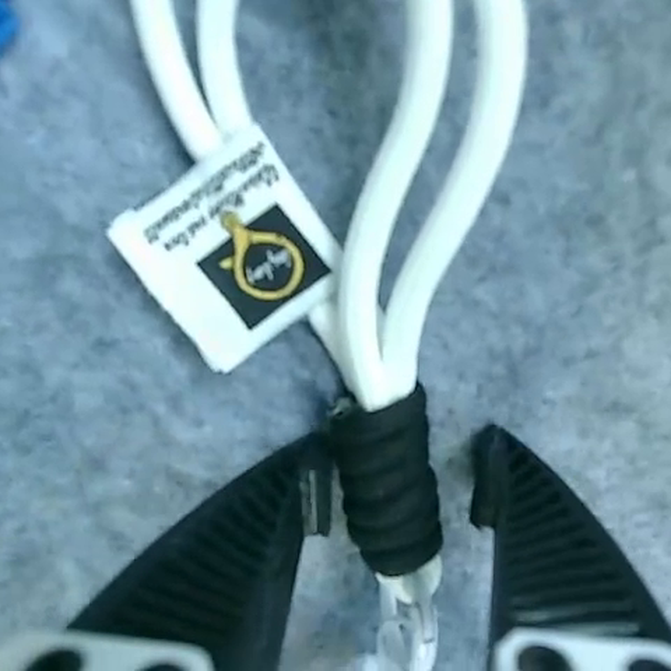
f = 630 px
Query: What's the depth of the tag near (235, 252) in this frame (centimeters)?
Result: The tag near (235, 252) sits about 11.8 centimeters away.
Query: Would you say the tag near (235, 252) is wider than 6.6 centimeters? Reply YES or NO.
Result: NO
